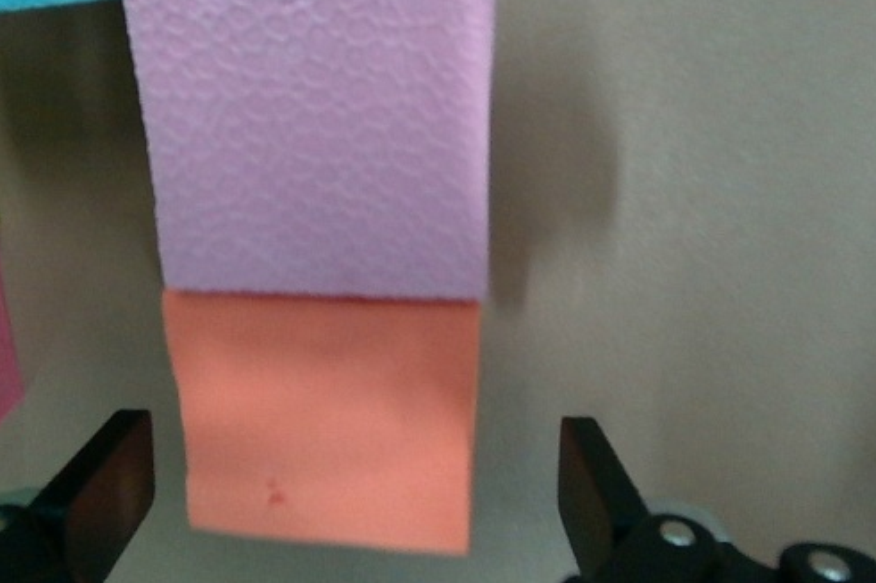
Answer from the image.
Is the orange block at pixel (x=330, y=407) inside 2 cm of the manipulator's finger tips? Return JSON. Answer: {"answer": false}
